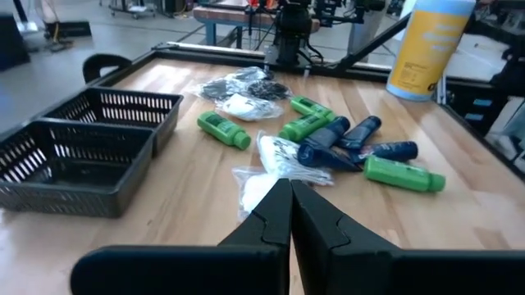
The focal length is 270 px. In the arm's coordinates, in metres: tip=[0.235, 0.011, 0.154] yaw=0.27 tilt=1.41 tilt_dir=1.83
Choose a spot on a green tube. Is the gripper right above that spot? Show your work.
Green tube: at (226, 131)
Where the gripper would land: below the image
Offset right in the image: about -0.061 m
Offset up in the image: about 0.283 m
Image right, in the arm's axes = (cos(yaw), sin(yaw)) = (cos(0.27), sin(0.27)) = (0.964, 0.267)
Image up, in the arm's axes = (-sin(yaw), cos(yaw)) = (-0.267, 0.964)
Move = offset right * image right + offset up * image up = -0.061 * (0.964, 0.267) + 0.283 * (-0.267, 0.964) = (-0.134, 0.257) m
New position = tip + move = (0.235, 0.011) + (-0.134, 0.257) = (0.101, 0.268) m
Distance to move = sqrt((-0.134)^2 + 0.257^2) = 0.290 m
Lined up (within 0.02 m)? 0.290 >= 0.02, so no
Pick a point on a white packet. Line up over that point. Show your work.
White packet: at (250, 109)
Where the gripper would land: below the image
Offset right in the image: about -0.029 m
Offset up in the image: about 0.372 m
Image right, in the arm's axes = (cos(yaw), sin(yaw)) = (cos(0.27), sin(0.27)) = (0.964, 0.267)
Image up, in the arm's axes = (-sin(yaw), cos(yaw)) = (-0.267, 0.964)
Move = offset right * image right + offset up * image up = -0.029 * (0.964, 0.267) + 0.372 * (-0.267, 0.964) = (-0.127, 0.351) m
New position = tip + move = (0.235, 0.011) + (-0.127, 0.351) = (0.108, 0.362) m
Distance to move = sqrt((-0.127)^2 + 0.351^2) = 0.373 m
Lined up before the move (within 0.02 m)? 0.373 >= 0.02, so no
